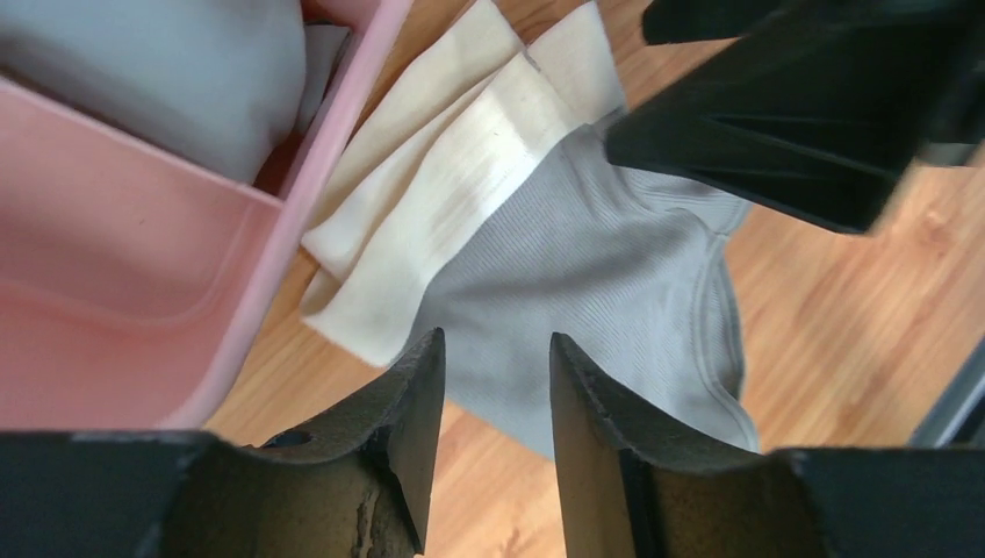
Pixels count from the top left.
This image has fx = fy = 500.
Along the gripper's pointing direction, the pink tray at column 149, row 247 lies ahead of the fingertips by 29 millimetres.
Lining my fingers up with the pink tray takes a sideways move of 112 millimetres to the left.
